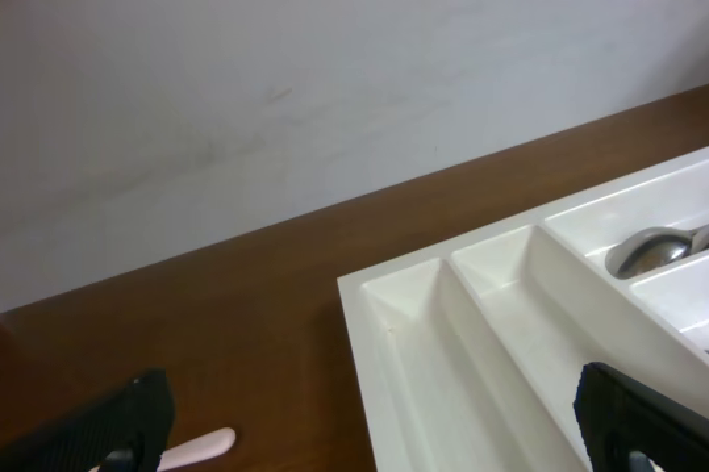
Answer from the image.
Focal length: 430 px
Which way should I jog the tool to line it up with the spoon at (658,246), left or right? right
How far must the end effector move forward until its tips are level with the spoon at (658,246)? 23.6 centimeters
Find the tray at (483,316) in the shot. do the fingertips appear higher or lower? lower
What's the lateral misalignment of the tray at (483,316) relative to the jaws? 7.4 centimeters to the right
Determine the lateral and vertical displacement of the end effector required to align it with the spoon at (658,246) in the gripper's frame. 22.8 centimeters to the right, 8.7 centimeters down
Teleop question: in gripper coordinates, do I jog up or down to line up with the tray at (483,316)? down
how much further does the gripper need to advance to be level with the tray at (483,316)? 17.3 centimeters
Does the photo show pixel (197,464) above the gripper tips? no
